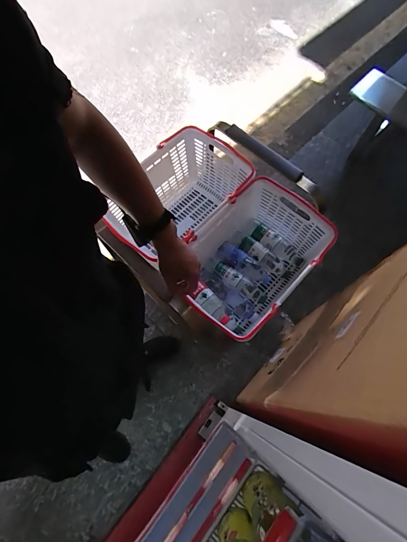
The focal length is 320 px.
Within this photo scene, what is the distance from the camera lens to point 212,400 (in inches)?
46.48

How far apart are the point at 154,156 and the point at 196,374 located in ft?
2.88

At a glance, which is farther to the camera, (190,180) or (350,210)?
(350,210)

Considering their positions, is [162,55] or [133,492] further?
[162,55]

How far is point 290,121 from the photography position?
181.6 cm

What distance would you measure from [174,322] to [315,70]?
171.4cm

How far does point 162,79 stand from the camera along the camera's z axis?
187.6 centimetres

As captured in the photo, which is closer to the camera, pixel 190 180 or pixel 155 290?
pixel 155 290

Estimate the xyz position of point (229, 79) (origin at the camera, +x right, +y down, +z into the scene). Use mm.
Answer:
(152, -1119, 1880)

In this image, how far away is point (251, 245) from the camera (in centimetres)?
104.5

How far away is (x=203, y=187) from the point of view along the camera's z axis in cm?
117.3

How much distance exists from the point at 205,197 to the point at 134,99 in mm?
1062

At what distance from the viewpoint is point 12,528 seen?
119.1 cm

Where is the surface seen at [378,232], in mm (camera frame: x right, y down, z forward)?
(1070, -234, 1975)

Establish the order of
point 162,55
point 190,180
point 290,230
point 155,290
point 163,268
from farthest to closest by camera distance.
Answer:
point 162,55 → point 190,180 → point 290,230 → point 155,290 → point 163,268

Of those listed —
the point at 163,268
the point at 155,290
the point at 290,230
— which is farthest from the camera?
the point at 290,230

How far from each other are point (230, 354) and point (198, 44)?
1.87m

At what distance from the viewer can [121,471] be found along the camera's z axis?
4.059 ft

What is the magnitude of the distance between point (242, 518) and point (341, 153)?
1687mm

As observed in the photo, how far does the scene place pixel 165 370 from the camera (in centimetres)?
137.0

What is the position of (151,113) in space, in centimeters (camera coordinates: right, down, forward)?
(-29.4, -89.4, 182.3)

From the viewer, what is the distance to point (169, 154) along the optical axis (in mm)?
1016

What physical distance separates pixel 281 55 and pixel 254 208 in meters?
1.40
